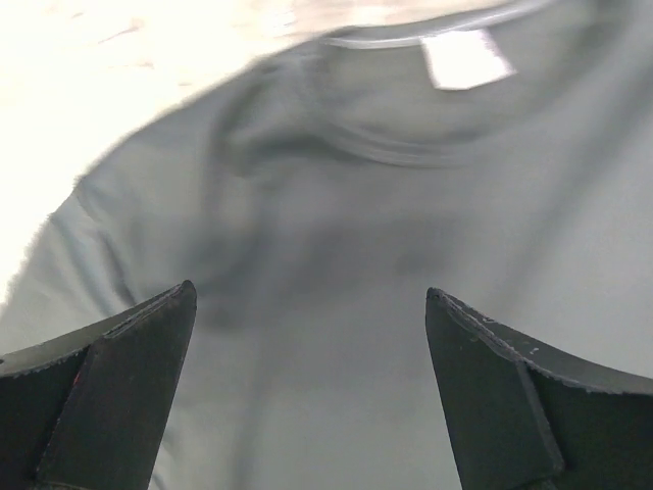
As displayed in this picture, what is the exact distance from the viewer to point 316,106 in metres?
0.196

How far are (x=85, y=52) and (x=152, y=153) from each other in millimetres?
49

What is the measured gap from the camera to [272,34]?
187 millimetres

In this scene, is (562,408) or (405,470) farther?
(405,470)

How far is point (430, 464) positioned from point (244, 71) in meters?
0.243

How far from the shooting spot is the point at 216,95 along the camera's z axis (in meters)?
0.185

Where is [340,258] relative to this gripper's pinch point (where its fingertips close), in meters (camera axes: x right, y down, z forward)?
(0.014, -0.012, 0.060)

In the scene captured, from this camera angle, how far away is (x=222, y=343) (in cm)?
20.1

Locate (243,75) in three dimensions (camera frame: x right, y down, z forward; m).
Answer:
(-0.038, -0.081, 0.186)

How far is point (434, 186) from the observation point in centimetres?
21.6

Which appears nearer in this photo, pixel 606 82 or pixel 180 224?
pixel 180 224

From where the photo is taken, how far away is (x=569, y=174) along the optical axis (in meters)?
0.236

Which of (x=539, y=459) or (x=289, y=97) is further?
(x=289, y=97)

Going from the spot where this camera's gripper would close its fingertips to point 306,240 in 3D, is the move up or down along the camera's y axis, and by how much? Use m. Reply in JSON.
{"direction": "up", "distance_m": 0.021}

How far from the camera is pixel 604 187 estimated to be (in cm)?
24.3

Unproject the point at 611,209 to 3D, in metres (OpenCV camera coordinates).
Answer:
(0.179, -0.024, 0.247)

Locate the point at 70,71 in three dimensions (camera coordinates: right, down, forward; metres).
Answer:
(-0.109, -0.075, 0.170)

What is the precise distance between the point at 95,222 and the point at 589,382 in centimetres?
19.0

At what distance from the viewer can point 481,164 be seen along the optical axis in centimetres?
22.1

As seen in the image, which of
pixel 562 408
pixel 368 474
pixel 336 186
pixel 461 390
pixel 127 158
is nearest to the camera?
pixel 562 408

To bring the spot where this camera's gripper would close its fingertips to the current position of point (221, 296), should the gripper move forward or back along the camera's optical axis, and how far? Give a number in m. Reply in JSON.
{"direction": "forward", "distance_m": 0.048}

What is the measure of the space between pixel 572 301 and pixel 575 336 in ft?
0.078

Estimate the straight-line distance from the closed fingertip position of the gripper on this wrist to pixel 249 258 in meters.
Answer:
0.059

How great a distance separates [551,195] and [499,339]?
17.7 centimetres

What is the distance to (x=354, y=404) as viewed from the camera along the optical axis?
22.3 cm

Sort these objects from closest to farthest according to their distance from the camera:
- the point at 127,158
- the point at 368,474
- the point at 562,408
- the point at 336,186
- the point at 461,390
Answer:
the point at 562,408
the point at 461,390
the point at 127,158
the point at 336,186
the point at 368,474

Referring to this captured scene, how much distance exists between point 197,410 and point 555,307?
0.218 metres
